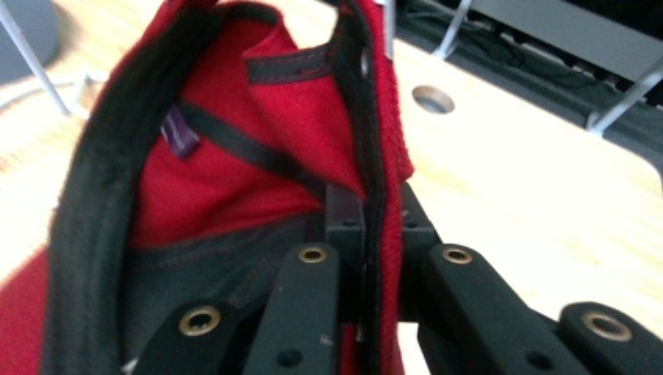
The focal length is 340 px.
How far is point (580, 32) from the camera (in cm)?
131.0
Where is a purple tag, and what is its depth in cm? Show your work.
Location: (182, 133)
Endpoints: (166, 118), (190, 150)
Apparent span = sqrt((190 - 166)**2 + (150 - 118)**2) = 40 px
Actual span ~ 2.1 cm
Distance = focal length * actual span / apparent span = 340 * 2.1 / 40 = 17.9 cm
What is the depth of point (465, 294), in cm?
6.0
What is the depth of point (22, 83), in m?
0.28
